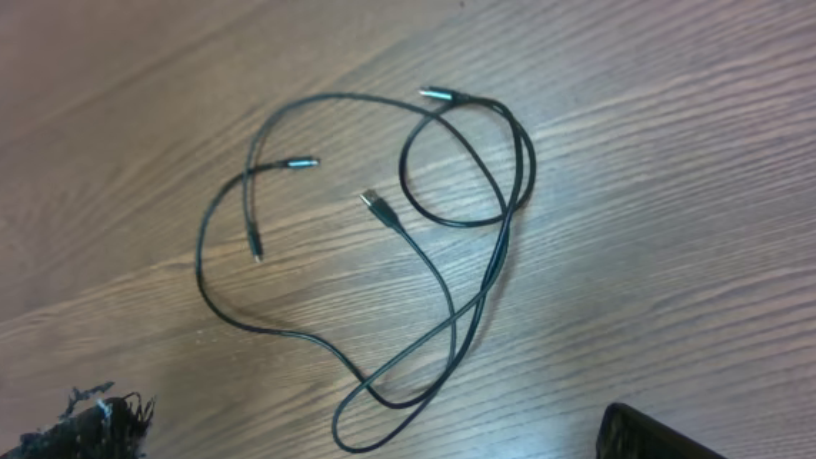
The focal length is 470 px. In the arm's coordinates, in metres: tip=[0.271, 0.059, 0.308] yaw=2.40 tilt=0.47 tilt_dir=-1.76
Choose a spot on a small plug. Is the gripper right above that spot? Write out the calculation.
Small plug: at (373, 200)
Where the gripper would land: (470, 283)
Offset right in the image ~ -0.088 m
Offset up in the image ~ 0.073 m
Image right, in the arm's axes = (cos(yaw), sin(yaw)) = (cos(2.40), sin(2.40)) = (-0.737, 0.675)
Image up, in the arm's axes = (-sin(yaw), cos(yaw)) = (-0.675, -0.737)
Move = offset right * image right + offset up * image up = -0.088 * (-0.737, 0.675) + 0.073 * (-0.675, -0.737) = (0.016, -0.113) m
Goal = tip + move = (0.271, 0.059) + (0.016, -0.113) = (0.287, -0.054) m
Length of the move = sqrt(0.016**2 + (-0.113)**2) = 0.114 m
Lined up (within 0.02 m)? 0.114 >= 0.02, so no
